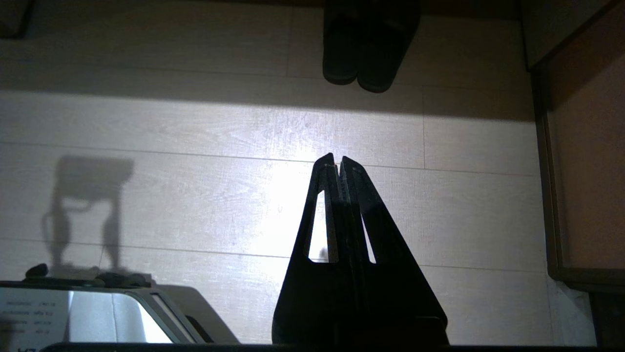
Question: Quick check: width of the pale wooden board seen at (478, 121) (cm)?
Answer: 24.2 cm

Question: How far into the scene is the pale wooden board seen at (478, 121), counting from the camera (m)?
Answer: 0.681 m

